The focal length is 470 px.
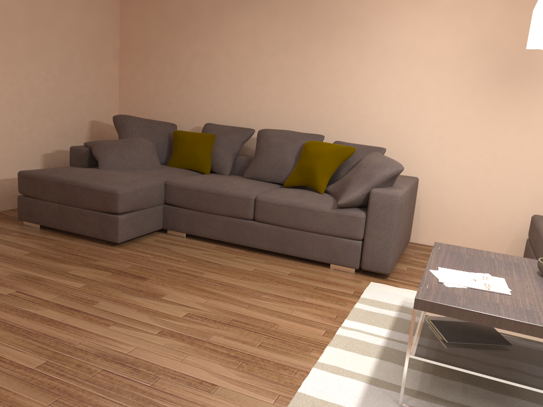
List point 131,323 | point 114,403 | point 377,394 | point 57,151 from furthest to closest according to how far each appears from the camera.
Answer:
point 57,151
point 131,323
point 377,394
point 114,403

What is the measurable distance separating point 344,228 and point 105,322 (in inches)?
80.9

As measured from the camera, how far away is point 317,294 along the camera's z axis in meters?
3.54

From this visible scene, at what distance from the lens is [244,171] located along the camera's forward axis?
5.40 m

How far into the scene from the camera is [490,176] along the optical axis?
4810 millimetres

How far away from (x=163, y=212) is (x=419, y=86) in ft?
9.73

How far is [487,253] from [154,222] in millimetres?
3012

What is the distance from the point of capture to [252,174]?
509 centimetres

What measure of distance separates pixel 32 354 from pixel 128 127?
137 inches

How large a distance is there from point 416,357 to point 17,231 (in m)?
3.85

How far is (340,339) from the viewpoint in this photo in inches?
112

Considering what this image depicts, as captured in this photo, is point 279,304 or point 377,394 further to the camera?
point 279,304

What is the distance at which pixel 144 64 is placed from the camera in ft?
20.5

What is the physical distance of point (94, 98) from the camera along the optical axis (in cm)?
612

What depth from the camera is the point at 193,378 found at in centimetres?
235

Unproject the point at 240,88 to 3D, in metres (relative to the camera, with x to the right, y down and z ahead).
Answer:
(-0.38, -1.41, 5.76)

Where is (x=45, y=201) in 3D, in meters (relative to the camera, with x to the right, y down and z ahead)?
(-2.15, -0.02, 4.48)

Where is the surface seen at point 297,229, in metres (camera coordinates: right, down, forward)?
(0.23, 0.23, 4.18)

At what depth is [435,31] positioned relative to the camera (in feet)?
15.7

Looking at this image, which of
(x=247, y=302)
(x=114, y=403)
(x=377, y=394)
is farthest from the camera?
(x=247, y=302)

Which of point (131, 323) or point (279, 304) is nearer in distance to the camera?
point (131, 323)

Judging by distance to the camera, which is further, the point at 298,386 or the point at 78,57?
the point at 78,57

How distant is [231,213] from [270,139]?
108 cm
